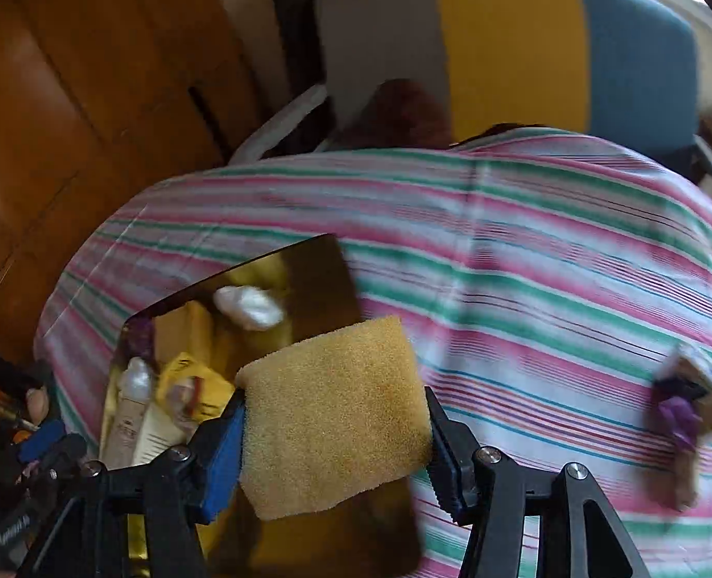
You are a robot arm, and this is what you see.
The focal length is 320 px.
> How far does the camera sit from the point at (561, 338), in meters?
0.234
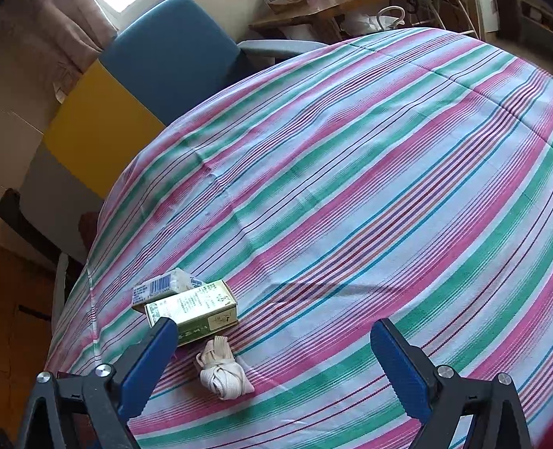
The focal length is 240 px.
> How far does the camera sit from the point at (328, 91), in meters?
0.291
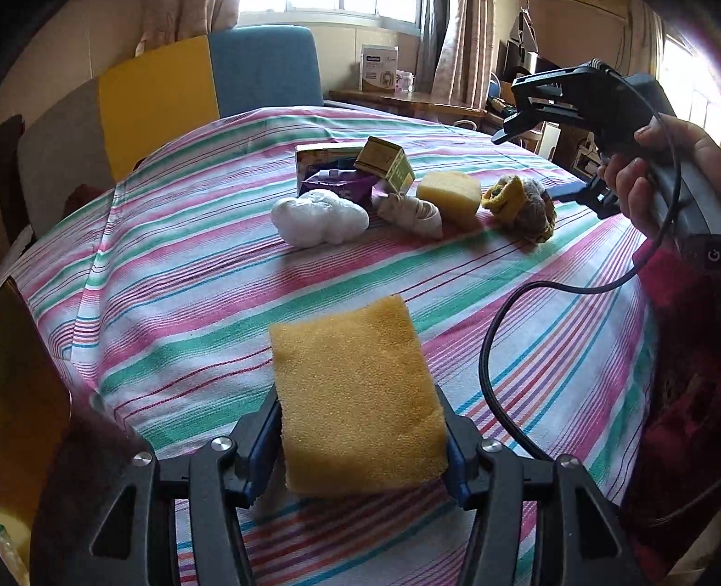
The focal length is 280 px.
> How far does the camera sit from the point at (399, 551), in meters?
0.070
